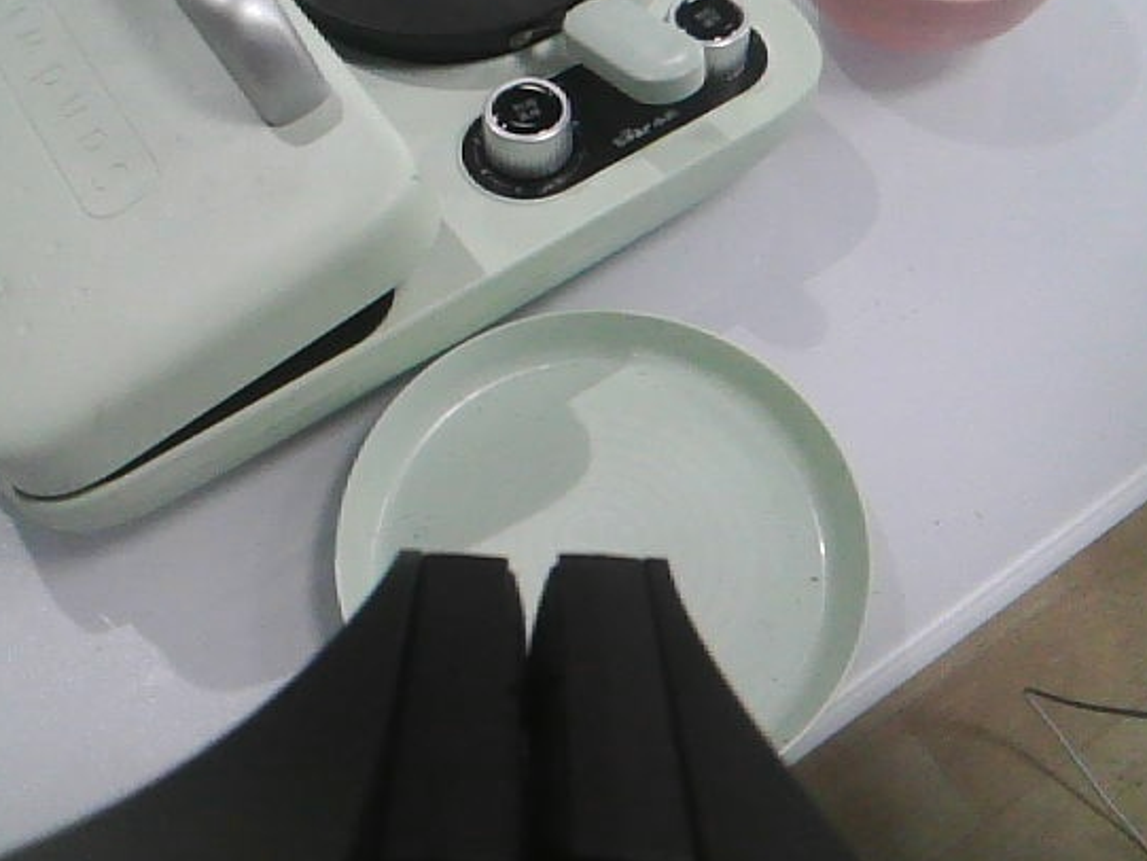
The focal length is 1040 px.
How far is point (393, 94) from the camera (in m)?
0.412
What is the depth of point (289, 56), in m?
0.312
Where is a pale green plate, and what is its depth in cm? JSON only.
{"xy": [632, 435], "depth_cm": 39.4}
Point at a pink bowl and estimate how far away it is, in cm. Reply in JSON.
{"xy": [902, 18], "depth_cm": 44.4}
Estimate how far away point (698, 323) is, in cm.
42.7
